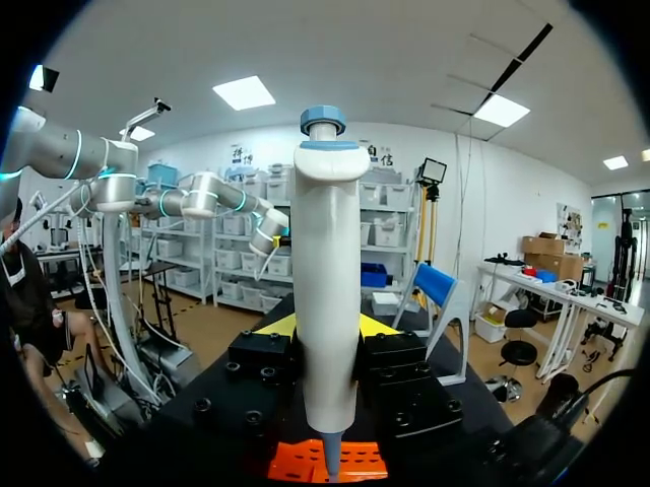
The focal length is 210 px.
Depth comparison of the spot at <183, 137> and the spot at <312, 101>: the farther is the spot at <183, 137>.
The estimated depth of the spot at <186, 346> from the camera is 4.6ft.
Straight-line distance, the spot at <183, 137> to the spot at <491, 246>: 17.7ft.
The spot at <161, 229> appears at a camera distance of 8.3ft.
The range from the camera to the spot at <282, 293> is 8.0ft.
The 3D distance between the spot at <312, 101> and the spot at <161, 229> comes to 9.3ft.
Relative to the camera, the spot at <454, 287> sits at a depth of 1.2ft.
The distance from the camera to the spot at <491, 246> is 8.1ft.
